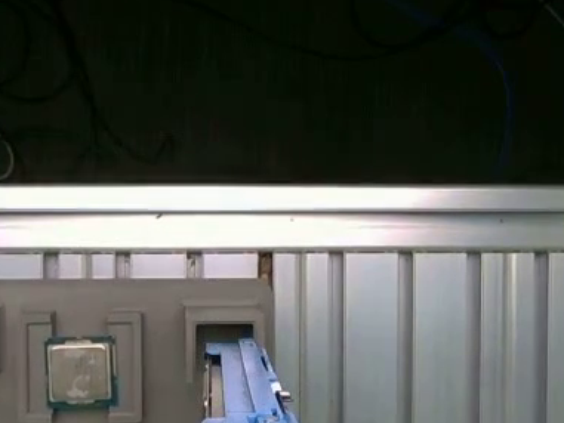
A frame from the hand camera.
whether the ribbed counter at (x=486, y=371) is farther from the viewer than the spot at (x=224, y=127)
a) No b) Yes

a

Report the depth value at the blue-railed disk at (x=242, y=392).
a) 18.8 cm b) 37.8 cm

a

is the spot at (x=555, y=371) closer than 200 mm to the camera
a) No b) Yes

a

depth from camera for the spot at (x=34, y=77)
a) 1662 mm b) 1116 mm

b

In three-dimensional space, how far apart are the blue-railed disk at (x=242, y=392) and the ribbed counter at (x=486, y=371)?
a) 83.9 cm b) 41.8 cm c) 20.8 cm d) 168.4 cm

c

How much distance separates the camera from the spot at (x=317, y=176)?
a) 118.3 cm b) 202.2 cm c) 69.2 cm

a

